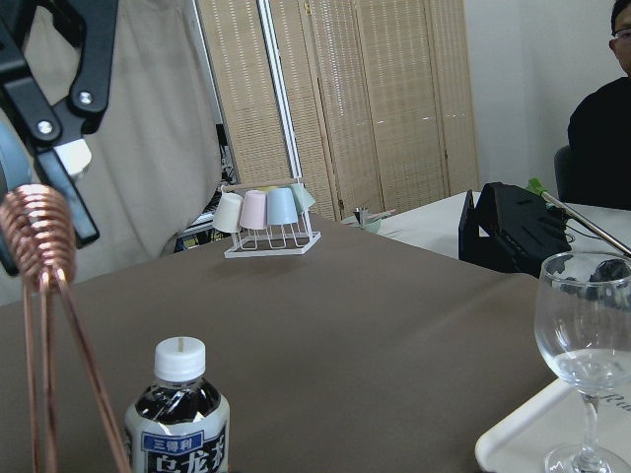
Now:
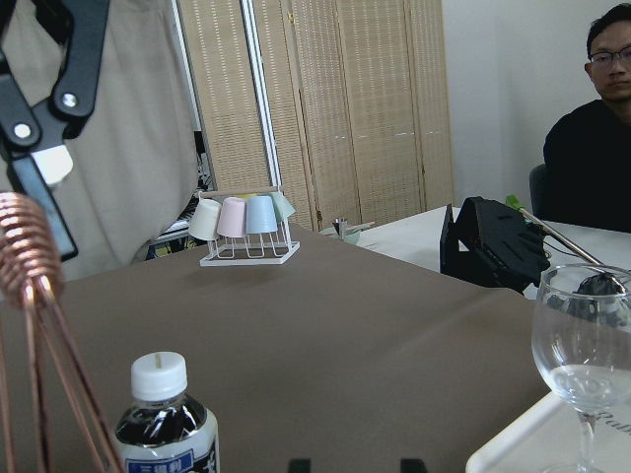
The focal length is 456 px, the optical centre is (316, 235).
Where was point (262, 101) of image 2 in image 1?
[281, 93]
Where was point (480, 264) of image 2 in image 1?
[499, 250]
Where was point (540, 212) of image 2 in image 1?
[565, 195]
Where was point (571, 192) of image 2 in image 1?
[597, 174]
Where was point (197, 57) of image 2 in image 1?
[216, 52]
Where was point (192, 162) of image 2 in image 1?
[215, 155]
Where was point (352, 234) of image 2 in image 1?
[373, 222]
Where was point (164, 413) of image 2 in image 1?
[181, 394]
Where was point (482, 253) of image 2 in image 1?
[501, 239]
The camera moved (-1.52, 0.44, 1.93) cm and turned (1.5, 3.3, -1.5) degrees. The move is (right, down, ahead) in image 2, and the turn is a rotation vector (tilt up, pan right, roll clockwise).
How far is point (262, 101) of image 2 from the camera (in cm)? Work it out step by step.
Match in image 1: (281, 93)
Lens distortion: small
Corrected for the turn = (281, 93) rotated by (-1.5, -3.3, 1.5) degrees = (258, 104)
Disparity in x = 258 - 262 = -4 px, too small to triangulate
Depth by eye ≈ 133.7 cm
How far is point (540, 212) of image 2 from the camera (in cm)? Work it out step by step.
Match in image 1: (565, 195)
Lens distortion: small
Corrected for the turn = (565, 195) rotated by (-1.5, -3.3, 1.5) degrees = (532, 214)
Disparity in x = 532 - 540 = -8 px, too small to triangulate
Depth by eye ≈ 162.8 cm
